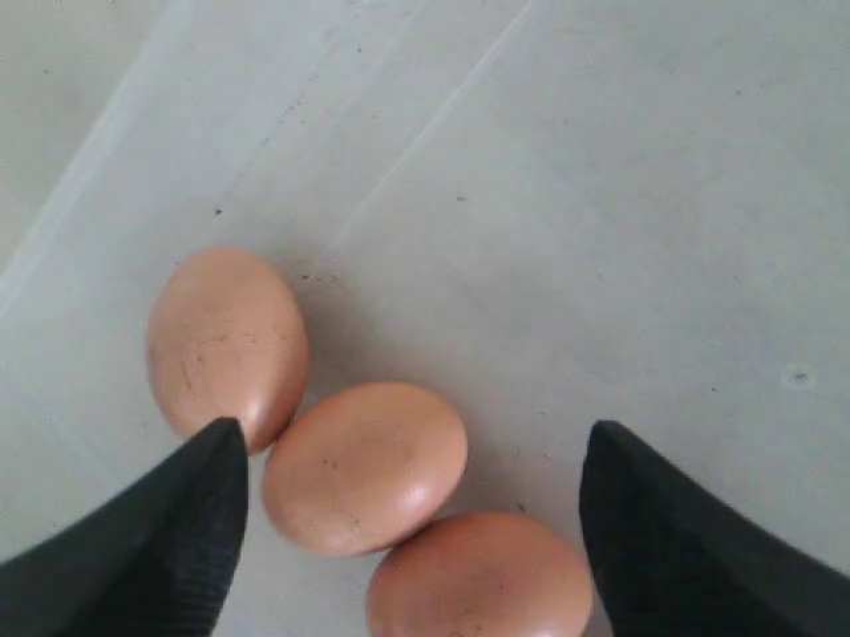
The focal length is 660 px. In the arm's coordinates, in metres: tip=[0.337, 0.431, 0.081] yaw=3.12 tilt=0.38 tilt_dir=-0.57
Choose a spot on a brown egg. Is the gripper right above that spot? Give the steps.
Brown egg: at (229, 352)
Spot straight below the gripper: (495, 373)
Offset right in the image ≈ -0.059 m
Offset up in the image ≈ 0.011 m
Image right, in the arm's axes = (cos(yaw), sin(yaw)) = (cos(3.12), sin(3.12)) = (-1.000, 0.022)
Image up, in the arm's axes = (-sin(yaw), cos(yaw)) = (-0.022, -1.000)
Move = offset right * image right + offset up * image up = -0.059 * (-1.000, 0.022) + 0.011 * (-0.022, -1.000) = (0.059, -0.012) m
New position = tip + move = (0.337, 0.431) + (0.059, -0.012) = (0.396, 0.419) m
Distance to move = sqrt(0.059^2 + (-0.012)^2) = 0.060 m
Lined up (within 0.02 m)? 0.060 >= 0.02, so no
